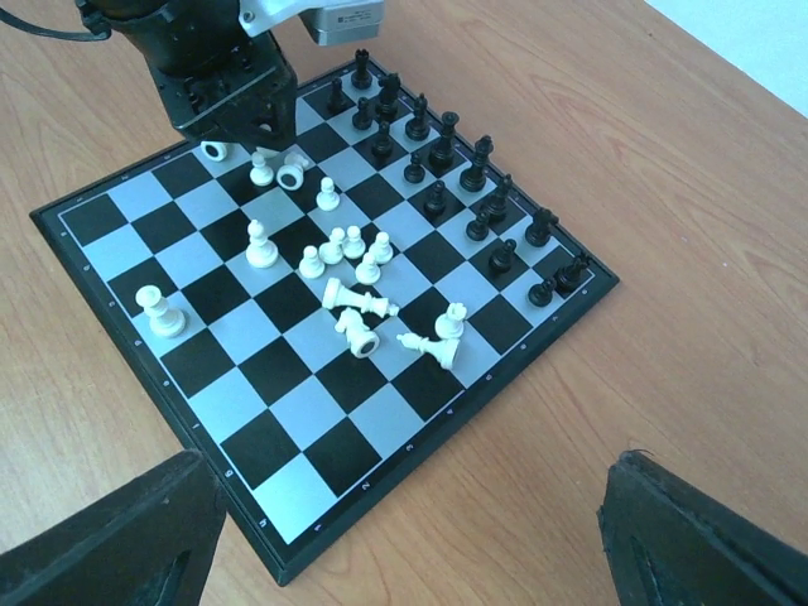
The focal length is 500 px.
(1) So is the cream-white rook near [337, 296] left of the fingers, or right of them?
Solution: left
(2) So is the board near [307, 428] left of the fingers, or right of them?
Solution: left
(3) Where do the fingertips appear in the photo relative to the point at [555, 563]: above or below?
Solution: above
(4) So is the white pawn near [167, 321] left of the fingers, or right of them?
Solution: left
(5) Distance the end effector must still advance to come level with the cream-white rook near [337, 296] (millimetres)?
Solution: 198 millimetres
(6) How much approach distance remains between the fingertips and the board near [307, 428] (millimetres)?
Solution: 145 millimetres
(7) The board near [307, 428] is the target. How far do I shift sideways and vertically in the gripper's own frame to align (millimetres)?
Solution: left by 58 millimetres, down by 111 millimetres
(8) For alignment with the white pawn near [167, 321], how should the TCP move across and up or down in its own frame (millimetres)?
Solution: left by 139 millimetres, down by 60 millimetres
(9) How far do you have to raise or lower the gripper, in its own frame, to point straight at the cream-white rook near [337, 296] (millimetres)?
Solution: down by 54 millimetres
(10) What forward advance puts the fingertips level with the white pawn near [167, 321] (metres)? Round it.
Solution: 0.17 metres
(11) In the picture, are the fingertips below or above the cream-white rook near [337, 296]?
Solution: below
